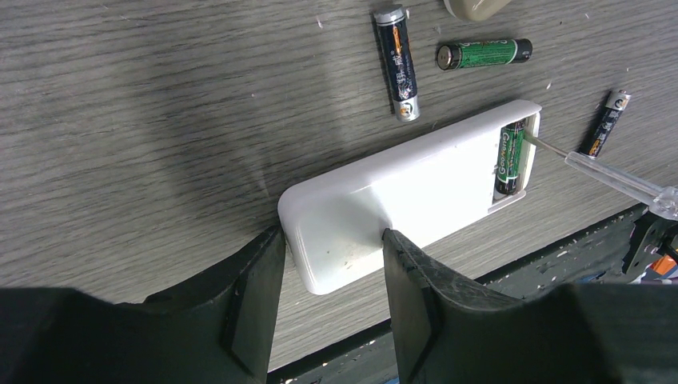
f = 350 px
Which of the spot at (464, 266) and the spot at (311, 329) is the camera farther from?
spot at (464, 266)
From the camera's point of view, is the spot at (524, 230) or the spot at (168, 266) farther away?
spot at (524, 230)
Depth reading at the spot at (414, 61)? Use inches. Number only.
5.4
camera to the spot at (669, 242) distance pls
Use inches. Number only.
12.4
